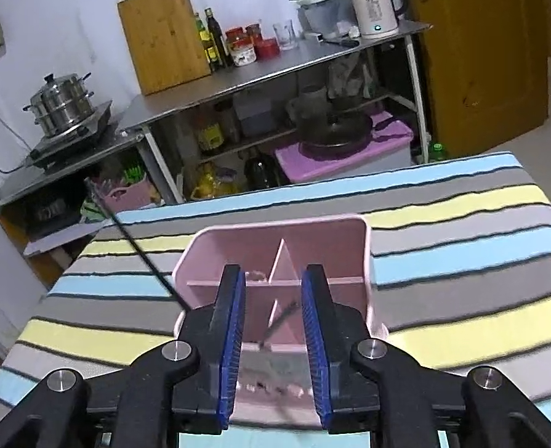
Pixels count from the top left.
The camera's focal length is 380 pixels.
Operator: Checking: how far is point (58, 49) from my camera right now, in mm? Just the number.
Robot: 1362
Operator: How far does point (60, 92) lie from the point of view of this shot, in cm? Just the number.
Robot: 119.1
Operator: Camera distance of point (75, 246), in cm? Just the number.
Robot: 149.8
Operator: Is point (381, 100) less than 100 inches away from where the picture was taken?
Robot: Yep.
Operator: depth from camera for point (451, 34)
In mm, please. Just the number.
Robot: 1331
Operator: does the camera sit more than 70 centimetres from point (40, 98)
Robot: Yep.
